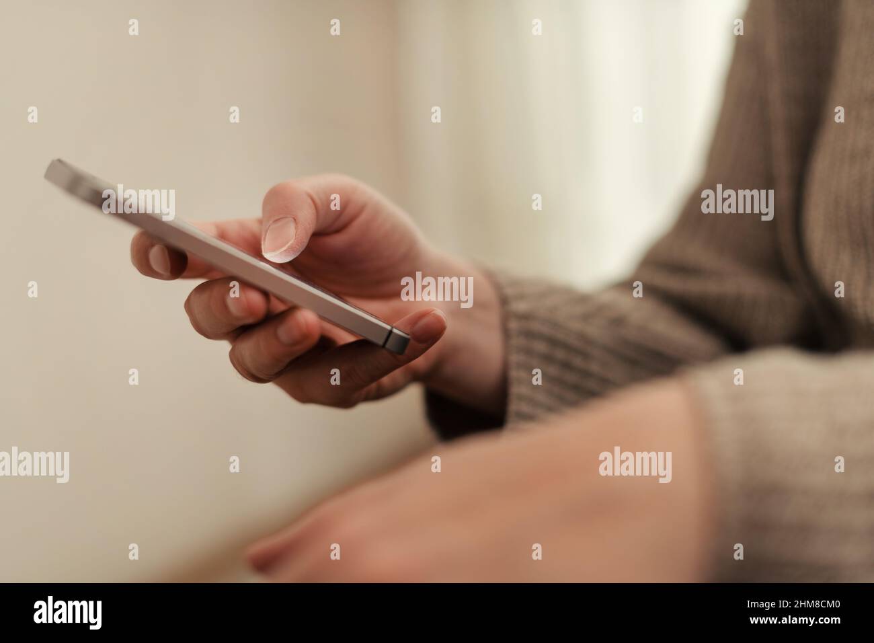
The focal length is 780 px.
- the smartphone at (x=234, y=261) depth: 23.6cm
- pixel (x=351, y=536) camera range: 18.8cm
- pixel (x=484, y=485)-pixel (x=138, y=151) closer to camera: pixel (x=484, y=485)
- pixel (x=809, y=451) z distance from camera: 21.3cm
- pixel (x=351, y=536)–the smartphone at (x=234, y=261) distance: 9.4cm
